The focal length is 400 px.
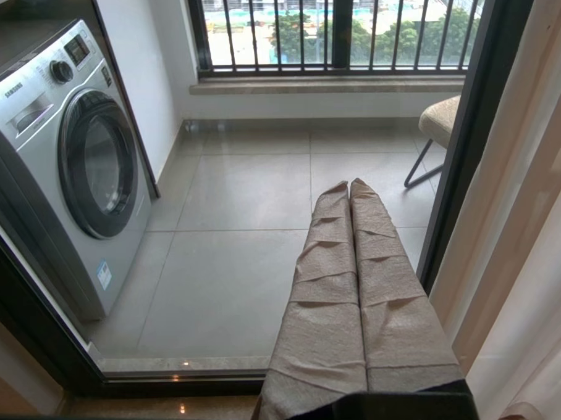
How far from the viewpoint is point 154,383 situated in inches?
42.01

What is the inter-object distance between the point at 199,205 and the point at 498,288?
1162 mm

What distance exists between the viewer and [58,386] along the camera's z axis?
1020mm

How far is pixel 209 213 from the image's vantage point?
1.50 meters

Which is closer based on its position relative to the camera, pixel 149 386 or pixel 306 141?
pixel 149 386

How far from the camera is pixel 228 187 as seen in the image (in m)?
1.59

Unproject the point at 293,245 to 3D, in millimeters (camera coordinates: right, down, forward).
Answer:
(50, 122, 1386)

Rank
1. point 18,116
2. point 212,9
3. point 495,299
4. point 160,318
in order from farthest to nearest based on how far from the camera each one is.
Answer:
1. point 212,9
2. point 160,318
3. point 18,116
4. point 495,299

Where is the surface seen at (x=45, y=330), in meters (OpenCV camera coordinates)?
(-0.488, 0.252, 0.873)

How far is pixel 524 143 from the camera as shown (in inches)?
15.86

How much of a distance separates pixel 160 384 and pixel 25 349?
0.33 m

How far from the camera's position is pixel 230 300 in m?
1.26

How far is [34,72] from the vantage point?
90.8 cm

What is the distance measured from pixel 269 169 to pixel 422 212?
0.63 meters

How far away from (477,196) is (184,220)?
1186 millimetres

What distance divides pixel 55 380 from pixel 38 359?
0.10 m

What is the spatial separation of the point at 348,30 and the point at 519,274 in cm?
148.2

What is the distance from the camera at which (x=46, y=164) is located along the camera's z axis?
0.93 meters

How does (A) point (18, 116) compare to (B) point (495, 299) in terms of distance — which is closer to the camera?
(B) point (495, 299)

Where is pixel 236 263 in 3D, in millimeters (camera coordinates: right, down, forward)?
(-141, 180, 1349)

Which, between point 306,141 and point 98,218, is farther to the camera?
point 306,141

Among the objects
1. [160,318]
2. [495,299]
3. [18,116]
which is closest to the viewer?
[495,299]

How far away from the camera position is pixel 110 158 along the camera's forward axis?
120.1 centimetres
